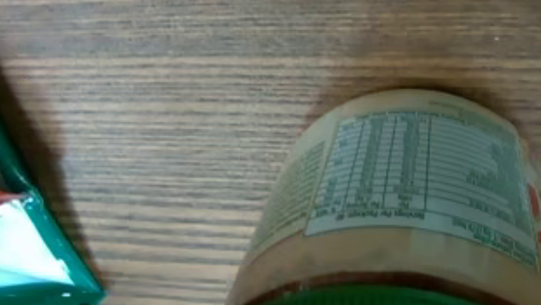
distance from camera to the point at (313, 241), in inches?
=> Roughly 3.5 in from the viewpoint.
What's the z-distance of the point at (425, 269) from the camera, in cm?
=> Estimated at 7.9 cm.
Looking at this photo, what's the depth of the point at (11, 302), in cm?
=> That's 20.4 cm.
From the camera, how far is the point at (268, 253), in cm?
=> Estimated at 9.6 cm.
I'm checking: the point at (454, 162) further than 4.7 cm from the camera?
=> Yep.
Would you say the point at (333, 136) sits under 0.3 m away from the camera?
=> Yep.
